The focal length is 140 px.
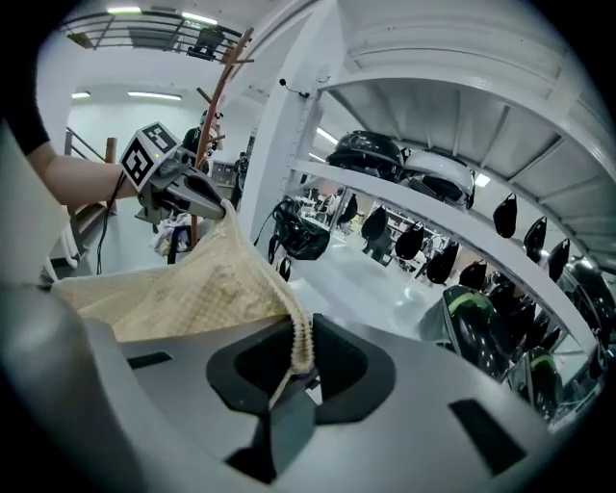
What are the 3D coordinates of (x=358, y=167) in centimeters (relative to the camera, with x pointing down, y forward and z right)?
(-28.4, 49.4, 18.8)

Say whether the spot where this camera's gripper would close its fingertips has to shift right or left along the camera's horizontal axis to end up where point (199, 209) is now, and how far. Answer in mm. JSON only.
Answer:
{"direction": "left", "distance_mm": 173}

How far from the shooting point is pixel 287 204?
2.143 ft

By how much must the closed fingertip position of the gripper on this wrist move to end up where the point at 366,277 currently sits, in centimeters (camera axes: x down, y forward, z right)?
(13.2, 63.3, 31.8)

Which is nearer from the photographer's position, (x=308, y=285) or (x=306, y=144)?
(x=308, y=285)

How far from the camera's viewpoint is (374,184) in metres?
0.404

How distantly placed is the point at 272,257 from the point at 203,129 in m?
0.727

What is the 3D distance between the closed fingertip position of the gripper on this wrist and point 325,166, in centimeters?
55.5

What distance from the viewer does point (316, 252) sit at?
69.9 cm

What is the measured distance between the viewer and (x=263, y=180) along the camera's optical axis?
26.71 inches

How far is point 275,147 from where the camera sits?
2.056ft

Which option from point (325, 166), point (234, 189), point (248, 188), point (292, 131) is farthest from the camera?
point (234, 189)

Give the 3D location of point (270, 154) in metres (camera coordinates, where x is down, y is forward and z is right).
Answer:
(-0.429, 0.632, -0.179)

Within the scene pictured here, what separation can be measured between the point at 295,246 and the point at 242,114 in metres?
4.594

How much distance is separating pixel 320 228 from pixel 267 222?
13.32 inches

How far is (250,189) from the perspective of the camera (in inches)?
29.73

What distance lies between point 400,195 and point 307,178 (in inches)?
21.54

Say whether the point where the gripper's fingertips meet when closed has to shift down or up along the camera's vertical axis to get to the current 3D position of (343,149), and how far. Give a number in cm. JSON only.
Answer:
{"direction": "up", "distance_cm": 41.2}

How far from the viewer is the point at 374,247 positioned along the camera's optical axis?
269.3 centimetres

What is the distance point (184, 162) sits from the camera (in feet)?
0.619

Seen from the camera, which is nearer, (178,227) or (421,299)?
(421,299)

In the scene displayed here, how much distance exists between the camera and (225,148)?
3266mm

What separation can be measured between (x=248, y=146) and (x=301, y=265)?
178.75 inches

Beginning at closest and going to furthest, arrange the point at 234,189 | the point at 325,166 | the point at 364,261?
the point at 325,166, the point at 364,261, the point at 234,189

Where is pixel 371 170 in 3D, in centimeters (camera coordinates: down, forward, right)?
(-27.3, 49.3, 23.7)

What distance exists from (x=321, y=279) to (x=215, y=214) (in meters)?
0.495

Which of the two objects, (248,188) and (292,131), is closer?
(292,131)
